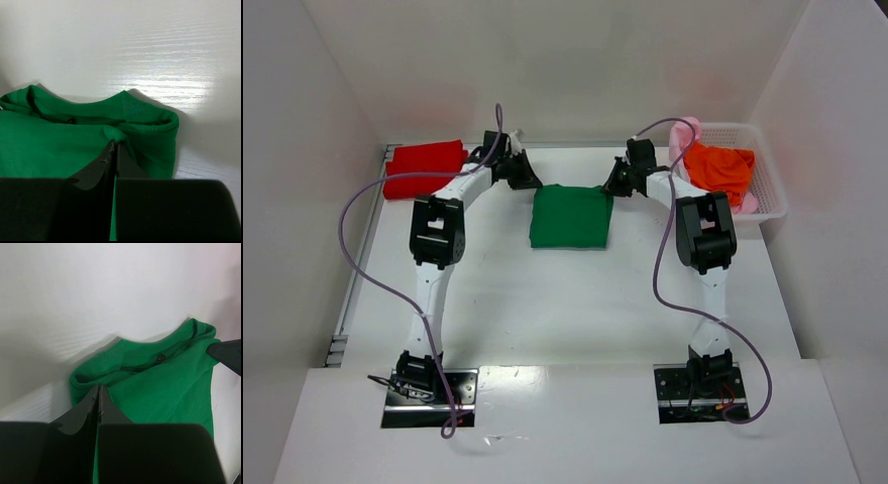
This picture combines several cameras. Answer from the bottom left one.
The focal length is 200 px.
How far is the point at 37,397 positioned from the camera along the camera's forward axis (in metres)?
0.143

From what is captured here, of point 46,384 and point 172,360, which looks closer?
point 46,384

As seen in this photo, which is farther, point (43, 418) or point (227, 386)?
point (227, 386)

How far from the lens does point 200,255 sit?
10.01 inches

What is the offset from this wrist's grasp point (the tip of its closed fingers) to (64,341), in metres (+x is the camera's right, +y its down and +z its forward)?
(-0.027, -0.035, 0.001)

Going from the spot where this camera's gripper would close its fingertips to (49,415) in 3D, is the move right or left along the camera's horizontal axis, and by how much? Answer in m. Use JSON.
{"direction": "left", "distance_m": 0.040}

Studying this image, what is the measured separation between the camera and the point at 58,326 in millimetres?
144

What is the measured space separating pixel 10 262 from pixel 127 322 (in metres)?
0.107

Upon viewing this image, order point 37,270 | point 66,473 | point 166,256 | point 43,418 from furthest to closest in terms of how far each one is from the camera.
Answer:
point 166,256 → point 43,418 → point 37,270 → point 66,473

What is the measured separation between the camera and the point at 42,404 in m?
0.146

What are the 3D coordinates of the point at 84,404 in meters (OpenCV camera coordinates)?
(-0.019, 0.021, 0.101)

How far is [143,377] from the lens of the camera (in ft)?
0.610

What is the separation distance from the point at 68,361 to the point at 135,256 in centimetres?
11.5

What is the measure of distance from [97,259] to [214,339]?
0.186 meters

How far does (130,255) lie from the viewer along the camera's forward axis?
0.177 m

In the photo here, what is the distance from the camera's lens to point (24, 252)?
119mm

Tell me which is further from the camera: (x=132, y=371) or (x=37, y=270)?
(x=132, y=371)

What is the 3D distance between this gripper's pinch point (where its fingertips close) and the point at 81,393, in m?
0.018

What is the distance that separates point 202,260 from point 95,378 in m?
0.214

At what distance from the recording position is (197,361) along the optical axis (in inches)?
9.60

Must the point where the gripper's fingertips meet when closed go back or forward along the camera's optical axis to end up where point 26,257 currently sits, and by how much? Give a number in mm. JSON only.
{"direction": "back", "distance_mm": 28}

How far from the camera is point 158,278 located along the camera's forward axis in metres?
0.209

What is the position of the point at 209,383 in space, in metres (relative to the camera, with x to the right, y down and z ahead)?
(0.130, 0.029, 0.297)

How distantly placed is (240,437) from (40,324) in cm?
62.2

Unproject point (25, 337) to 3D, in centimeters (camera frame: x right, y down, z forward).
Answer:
(-6.4, -1.8, 12.9)

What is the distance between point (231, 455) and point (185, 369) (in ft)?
1.482

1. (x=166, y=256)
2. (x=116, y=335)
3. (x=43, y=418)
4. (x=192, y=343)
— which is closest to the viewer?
(x=43, y=418)
